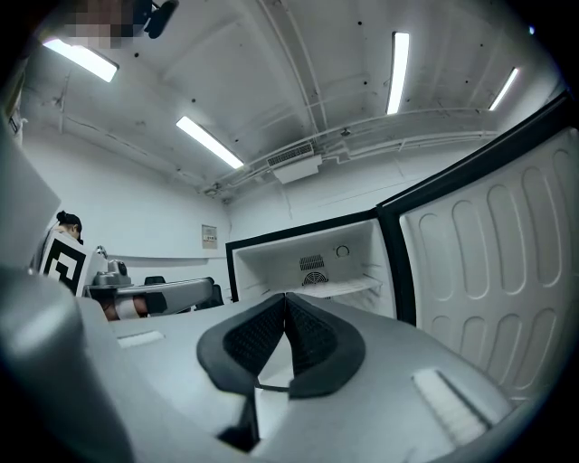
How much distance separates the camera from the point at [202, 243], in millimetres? I'd estimate 2796 mm.
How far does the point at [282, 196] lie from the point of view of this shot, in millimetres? 3174 mm, roughly.
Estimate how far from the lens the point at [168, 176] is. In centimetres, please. Looks like 225.3 cm.
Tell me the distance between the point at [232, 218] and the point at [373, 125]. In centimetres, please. They're about 404.4 cm apart.
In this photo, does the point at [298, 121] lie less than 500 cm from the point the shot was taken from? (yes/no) yes
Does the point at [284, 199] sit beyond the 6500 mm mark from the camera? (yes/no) no
